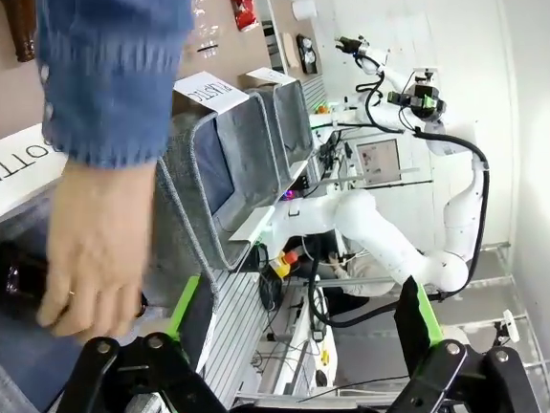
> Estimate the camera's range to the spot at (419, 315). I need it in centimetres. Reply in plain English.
Looking through the camera, the spot at (419, 315) is about 11.6 cm away.
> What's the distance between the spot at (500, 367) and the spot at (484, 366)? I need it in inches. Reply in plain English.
In the real scene, the spot at (500, 367) and the spot at (484, 366) are separated by 0.3 in, point to point.
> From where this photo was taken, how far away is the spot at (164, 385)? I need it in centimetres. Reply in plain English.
The z-distance from the camera to the spot at (164, 385) is 8.4 cm.
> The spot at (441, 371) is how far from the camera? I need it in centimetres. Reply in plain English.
From the viewpoint of this photo, the spot at (441, 371) is 8.4 cm away.
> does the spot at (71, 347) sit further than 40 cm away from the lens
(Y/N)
N
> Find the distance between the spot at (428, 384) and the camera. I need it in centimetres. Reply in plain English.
Along the camera's viewing axis, the spot at (428, 384) is 7.9 cm out.
